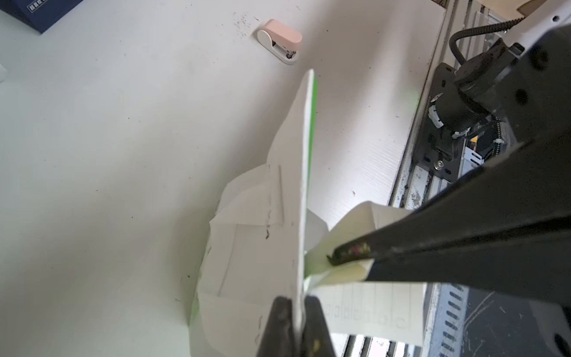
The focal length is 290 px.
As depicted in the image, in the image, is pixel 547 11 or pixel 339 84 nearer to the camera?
pixel 547 11

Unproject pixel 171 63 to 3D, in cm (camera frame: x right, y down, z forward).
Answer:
(-15.1, -14.3, 38.1)

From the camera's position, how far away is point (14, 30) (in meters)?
0.35

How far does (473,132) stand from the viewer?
426 millimetres

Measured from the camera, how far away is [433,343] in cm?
34.7

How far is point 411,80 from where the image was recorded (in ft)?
1.51

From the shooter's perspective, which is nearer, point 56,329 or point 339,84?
point 56,329

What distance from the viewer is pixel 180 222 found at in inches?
13.07

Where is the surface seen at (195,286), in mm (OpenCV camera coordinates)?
(-92, 102, 318)

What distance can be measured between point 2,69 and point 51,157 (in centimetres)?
11.0

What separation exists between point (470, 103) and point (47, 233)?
0.52 meters

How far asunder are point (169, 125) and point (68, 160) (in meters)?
0.11

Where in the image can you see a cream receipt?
(374, 309)

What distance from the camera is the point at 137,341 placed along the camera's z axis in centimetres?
29.7

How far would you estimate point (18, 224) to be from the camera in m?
0.30

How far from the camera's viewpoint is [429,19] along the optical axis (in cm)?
51.1

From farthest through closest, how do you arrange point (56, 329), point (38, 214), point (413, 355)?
point (413, 355), point (38, 214), point (56, 329)

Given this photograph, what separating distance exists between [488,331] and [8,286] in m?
0.51
